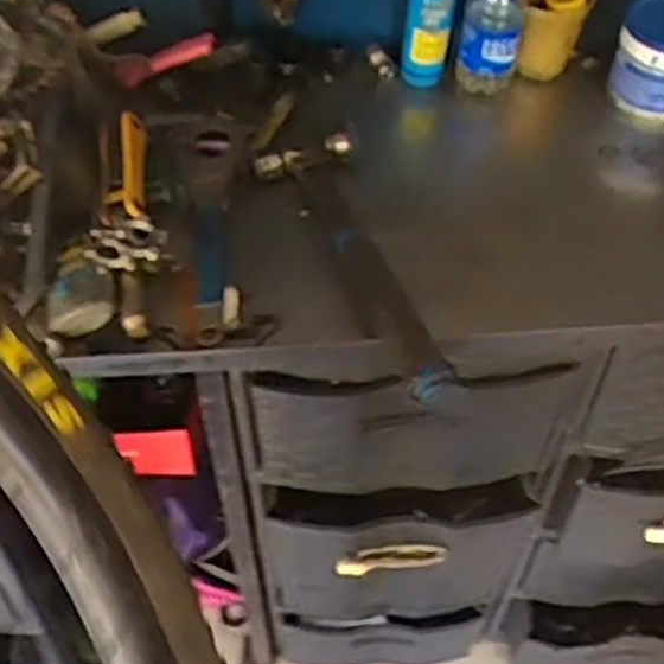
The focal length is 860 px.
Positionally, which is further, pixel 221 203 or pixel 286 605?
pixel 286 605

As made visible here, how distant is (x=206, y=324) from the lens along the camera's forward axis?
739mm

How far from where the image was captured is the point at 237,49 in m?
0.895

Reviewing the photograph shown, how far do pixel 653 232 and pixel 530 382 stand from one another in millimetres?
427

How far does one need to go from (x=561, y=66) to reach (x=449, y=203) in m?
0.195

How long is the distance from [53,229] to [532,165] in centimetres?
58.3

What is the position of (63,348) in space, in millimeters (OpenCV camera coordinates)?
(-230, 14, 737)

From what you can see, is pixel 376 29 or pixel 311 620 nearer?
pixel 376 29

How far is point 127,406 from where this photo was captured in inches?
52.36

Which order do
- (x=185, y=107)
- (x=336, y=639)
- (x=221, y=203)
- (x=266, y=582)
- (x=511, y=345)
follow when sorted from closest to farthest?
(x=511, y=345) < (x=221, y=203) < (x=185, y=107) < (x=266, y=582) < (x=336, y=639)

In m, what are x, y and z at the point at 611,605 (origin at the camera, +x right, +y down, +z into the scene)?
(0.404, 0.395, 1.252)

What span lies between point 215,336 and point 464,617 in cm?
72.7

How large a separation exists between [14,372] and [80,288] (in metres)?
0.273

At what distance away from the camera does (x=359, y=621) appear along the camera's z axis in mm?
1240

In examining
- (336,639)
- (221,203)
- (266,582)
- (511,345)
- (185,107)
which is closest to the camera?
(511,345)

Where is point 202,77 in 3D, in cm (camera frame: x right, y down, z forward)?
(-14.6, -28.6, 96.1)

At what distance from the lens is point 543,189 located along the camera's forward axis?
1.054m

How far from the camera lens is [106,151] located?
0.807 m

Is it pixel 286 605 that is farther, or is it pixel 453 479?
pixel 286 605

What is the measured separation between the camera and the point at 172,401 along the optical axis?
4.243ft

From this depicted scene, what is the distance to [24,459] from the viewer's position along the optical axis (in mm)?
460

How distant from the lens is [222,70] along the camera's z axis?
0.935 metres

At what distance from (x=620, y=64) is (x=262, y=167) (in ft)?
1.340
